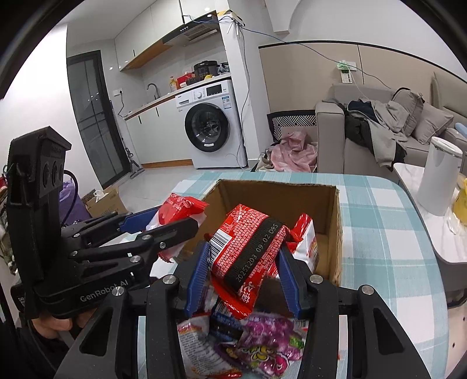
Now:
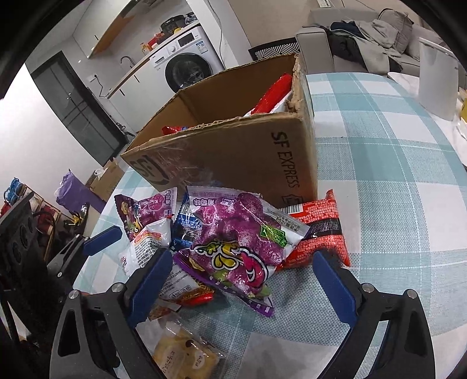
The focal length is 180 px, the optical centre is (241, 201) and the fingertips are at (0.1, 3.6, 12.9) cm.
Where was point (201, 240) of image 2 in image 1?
[249, 344]
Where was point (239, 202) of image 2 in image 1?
[278, 323]
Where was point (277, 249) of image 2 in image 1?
[297, 352]
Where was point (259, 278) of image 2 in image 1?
[284, 367]
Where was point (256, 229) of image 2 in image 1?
[287, 341]
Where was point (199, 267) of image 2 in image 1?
[233, 355]
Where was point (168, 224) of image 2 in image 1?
[208, 320]
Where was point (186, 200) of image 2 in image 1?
[220, 301]
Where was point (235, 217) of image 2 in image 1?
[276, 334]
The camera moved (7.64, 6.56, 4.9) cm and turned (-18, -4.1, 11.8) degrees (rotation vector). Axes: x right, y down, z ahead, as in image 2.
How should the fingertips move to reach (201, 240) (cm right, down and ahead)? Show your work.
Same point in image 1: (249, 344)
Lens distortion: too large to triangulate
Depth by eye ≈ 13.6 cm
Right of the camera = (x - centre x) · depth / focal length = (201 - 241) · 13.6 / 180 = -3.0 cm
Down from the camera = (y - centre y) · depth / focal length = (240 - 201) · 13.6 / 180 = 2.9 cm
From the fingertips = (right, down, depth) - fingertips = (-3.0, 2.9, 13.6) - (0.1, 3.6, 12.9) = (-3.1, -0.7, 0.7) cm
Between the fingers? maybe
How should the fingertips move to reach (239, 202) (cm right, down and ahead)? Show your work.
Same point in image 1: (278, 323)
Lens distortion: too large to triangulate
Depth by eye ≈ 14.1 cm
Right of the camera = (x - centre x) · depth / focal length = (239 - 241) · 14.1 / 180 = -0.2 cm
Down from the camera = (y - centre y) · depth / focal length = (202 - 201) · 14.1 / 180 = 0.1 cm
From the fingertips = (right, down, depth) - fingertips = (-0.2, 0.1, 14.1) - (0.1, 3.6, 12.9) = (-0.3, -3.5, 1.2) cm
Between the fingers? no
